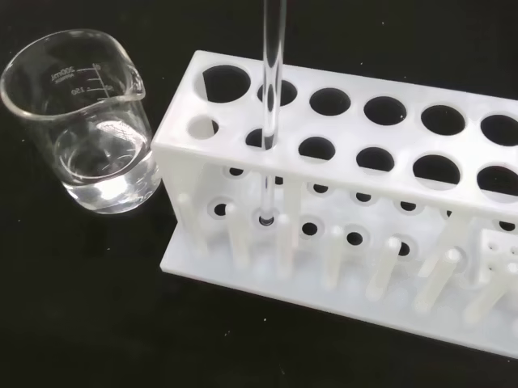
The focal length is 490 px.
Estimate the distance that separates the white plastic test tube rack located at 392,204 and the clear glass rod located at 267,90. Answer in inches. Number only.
5.6
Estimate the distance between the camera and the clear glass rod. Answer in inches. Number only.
8.5
